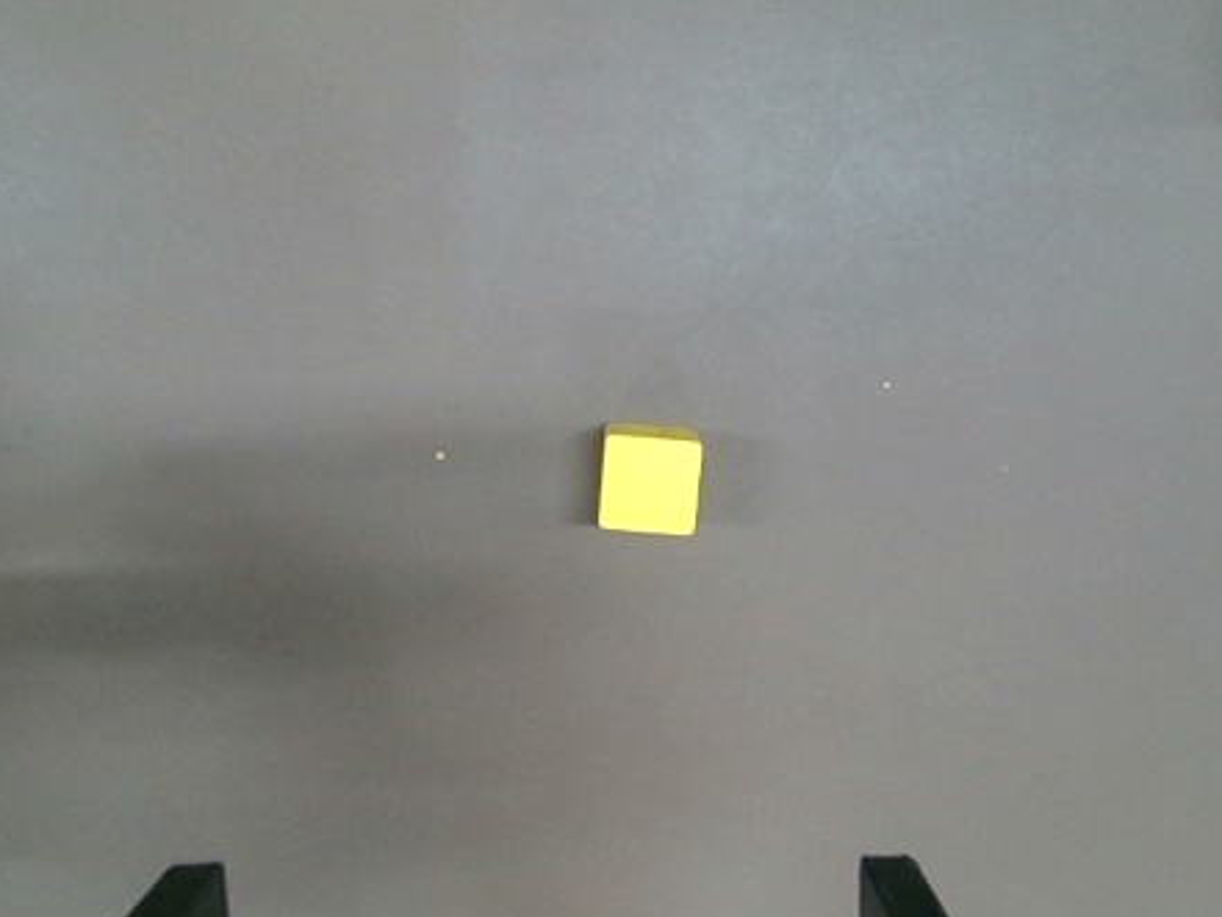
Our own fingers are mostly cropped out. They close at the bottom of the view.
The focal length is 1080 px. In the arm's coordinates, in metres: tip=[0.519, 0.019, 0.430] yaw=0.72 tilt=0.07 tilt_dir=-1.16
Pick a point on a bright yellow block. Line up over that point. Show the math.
Bright yellow block: at (649, 497)
Where the gripper would land: (604, 465)
Error right in the image ~ 0.023 m
Error up in the image ~ -0.016 m
Image right, in the arm's axes = (cos(yaw), sin(yaw)) = (cos(0.72), sin(0.72)) = (0.752, 0.659)
Image up, in the arm's axes = (-sin(yaw), cos(yaw)) = (-0.659, 0.752)
Move = error right * image right + error up * image up = 0.023 * (0.752, 0.659) + (-0.016) * (-0.659, 0.752) = (0.028, 0.003) m
Target = tip + move = (0.519, 0.019) + (0.028, 0.003) = (0.547, 0.022) m
Distance to move = sqrt(0.028**2 + 0.003**2) = 0.028 m
Already lined up (within 0.02 m)? 0.028 >= 0.02, so no
